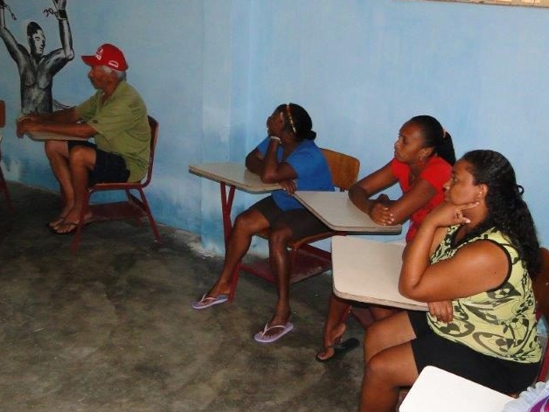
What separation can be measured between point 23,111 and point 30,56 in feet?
1.64

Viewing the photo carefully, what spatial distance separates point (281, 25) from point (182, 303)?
1878 mm

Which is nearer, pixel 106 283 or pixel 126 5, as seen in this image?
pixel 106 283

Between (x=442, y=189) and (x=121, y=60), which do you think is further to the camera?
(x=121, y=60)

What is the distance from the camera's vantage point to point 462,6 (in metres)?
3.55

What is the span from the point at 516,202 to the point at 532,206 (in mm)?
1489

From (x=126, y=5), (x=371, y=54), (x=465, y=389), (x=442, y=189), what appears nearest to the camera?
(x=465, y=389)

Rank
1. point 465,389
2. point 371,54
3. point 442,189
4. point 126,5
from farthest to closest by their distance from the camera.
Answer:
1. point 126,5
2. point 371,54
3. point 442,189
4. point 465,389

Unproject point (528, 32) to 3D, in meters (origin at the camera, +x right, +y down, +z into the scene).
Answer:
(1.34, -0.91, 3.41)

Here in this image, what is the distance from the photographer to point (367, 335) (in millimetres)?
2729

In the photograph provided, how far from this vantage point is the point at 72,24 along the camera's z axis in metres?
5.18

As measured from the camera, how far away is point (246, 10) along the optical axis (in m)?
4.23

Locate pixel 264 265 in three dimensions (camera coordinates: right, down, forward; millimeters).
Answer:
(-65, 386, 4186)

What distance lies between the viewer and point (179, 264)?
175 inches

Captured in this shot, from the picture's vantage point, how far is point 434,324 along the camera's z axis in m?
2.38

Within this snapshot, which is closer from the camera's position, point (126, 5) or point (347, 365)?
point (347, 365)

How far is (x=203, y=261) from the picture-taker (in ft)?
14.9

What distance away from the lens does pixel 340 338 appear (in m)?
3.58

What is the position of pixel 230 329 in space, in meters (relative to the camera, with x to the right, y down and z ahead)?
(-0.25, 0.70, 3.65)

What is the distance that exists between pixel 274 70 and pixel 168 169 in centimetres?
126

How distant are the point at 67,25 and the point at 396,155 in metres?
3.23

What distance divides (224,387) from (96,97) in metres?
2.50

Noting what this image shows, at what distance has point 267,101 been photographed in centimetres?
438
